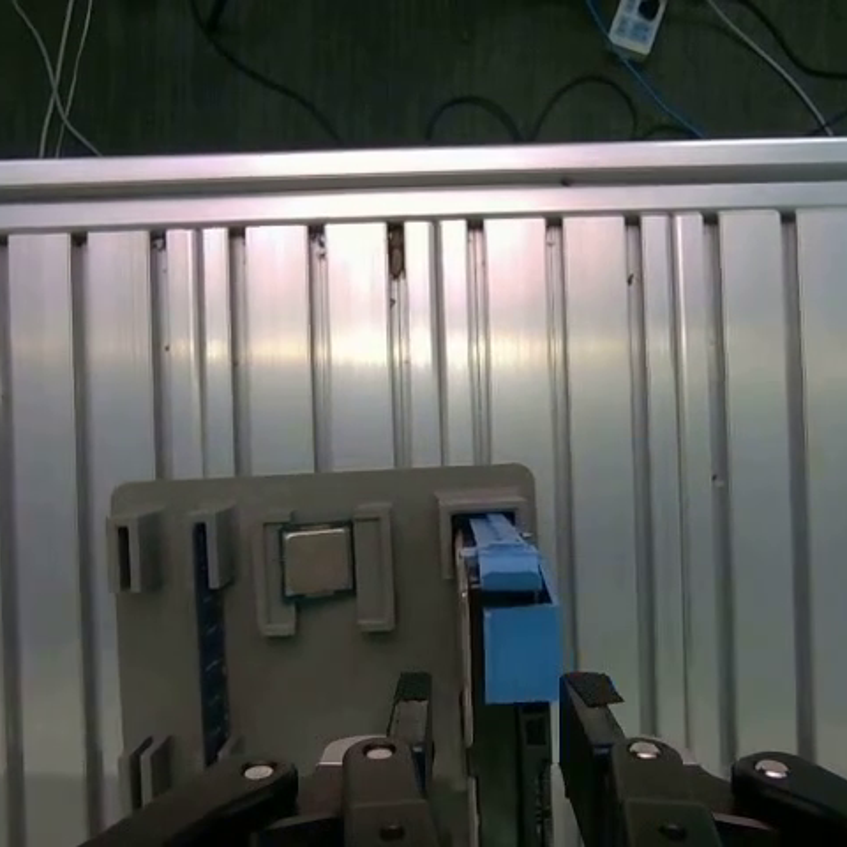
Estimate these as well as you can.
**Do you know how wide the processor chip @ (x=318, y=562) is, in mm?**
32 millimeters

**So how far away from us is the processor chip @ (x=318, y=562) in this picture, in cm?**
33.1 centimeters

